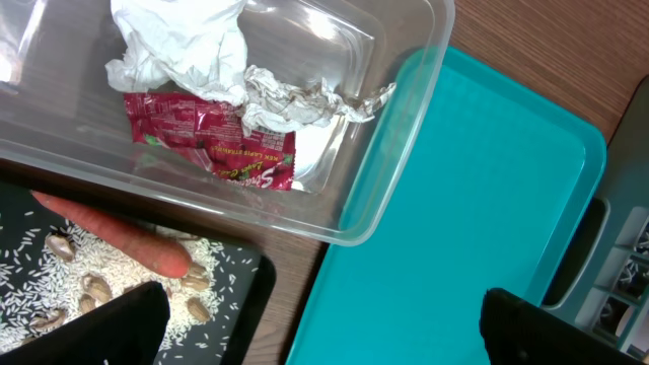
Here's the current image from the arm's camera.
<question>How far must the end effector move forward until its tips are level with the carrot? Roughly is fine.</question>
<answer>roughly 0.14 meters</answer>
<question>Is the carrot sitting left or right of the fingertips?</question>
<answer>left</answer>
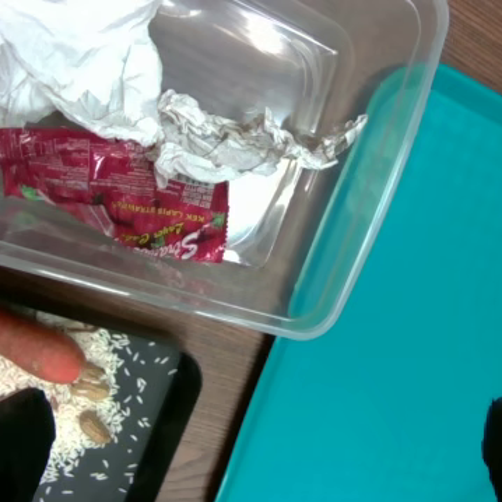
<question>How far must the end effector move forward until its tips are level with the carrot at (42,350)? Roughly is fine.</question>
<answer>roughly 0.14 meters</answer>
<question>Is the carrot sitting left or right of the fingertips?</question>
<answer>left</answer>
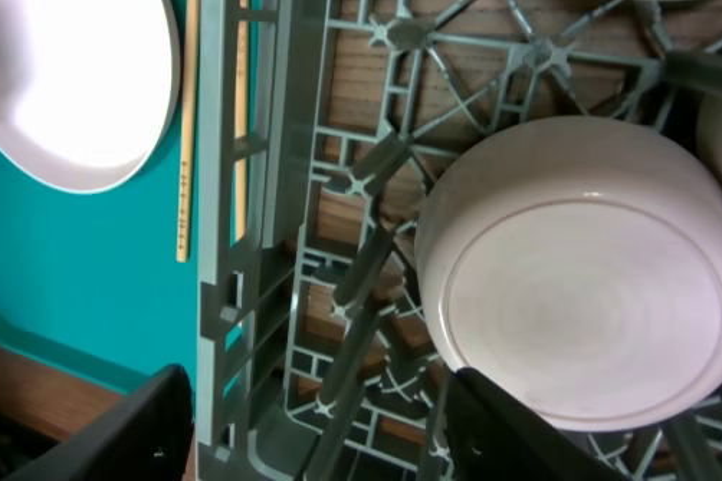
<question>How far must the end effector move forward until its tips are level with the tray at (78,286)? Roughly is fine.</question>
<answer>roughly 0.25 meters</answer>
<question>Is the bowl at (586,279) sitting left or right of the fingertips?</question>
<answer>right</answer>
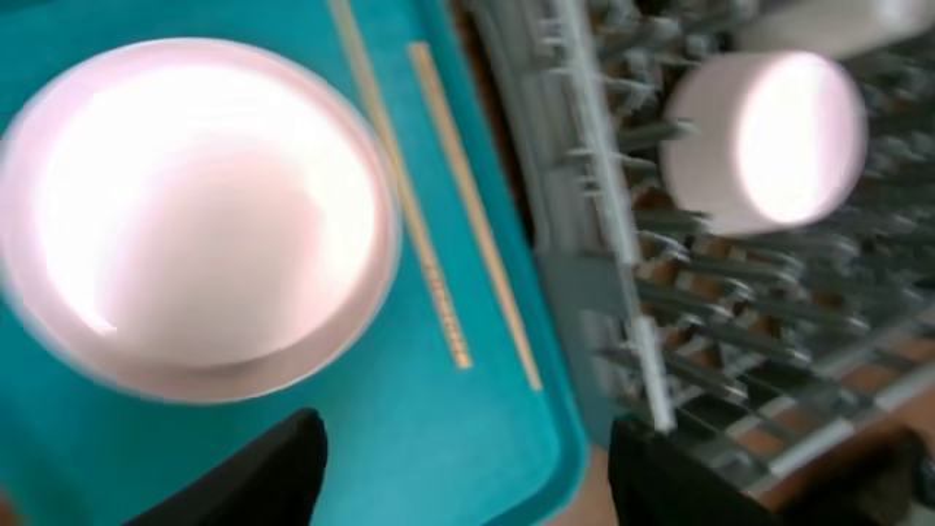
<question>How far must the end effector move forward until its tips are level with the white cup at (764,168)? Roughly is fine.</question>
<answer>roughly 0.19 meters</answer>
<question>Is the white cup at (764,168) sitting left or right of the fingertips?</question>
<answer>right</answer>
